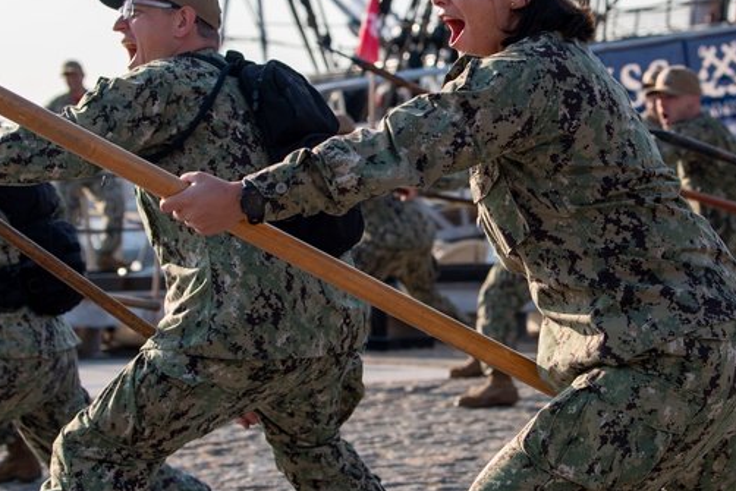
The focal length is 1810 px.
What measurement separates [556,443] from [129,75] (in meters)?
1.65

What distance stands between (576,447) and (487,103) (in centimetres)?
73

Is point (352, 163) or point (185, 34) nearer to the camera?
point (352, 163)

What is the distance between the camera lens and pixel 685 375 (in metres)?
3.76

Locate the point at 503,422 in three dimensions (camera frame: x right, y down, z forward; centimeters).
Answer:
(76, 99, 1014)

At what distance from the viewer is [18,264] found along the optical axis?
6150mm

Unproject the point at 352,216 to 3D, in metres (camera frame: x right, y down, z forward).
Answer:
(-0.04, -0.08, 4.99)

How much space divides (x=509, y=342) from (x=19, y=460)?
371 cm

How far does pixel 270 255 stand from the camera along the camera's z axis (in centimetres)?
476

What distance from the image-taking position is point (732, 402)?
3.84 meters

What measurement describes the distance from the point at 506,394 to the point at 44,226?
506cm

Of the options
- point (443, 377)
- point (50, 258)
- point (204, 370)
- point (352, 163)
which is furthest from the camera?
point (443, 377)

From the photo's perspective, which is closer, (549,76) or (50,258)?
(549,76)

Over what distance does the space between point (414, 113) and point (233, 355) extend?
4.02 feet

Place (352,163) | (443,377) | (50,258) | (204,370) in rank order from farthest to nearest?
(443,377) > (50,258) > (204,370) > (352,163)

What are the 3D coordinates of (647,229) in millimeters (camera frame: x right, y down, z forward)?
(593, -34, 3831)

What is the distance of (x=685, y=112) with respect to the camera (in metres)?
10.2

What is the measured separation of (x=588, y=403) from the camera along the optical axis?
3736mm

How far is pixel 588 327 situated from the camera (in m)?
3.81

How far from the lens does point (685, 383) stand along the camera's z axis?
3.75 m

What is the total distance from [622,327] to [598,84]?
0.53 metres

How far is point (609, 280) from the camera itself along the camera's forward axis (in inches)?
150

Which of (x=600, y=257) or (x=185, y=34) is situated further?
(x=185, y=34)
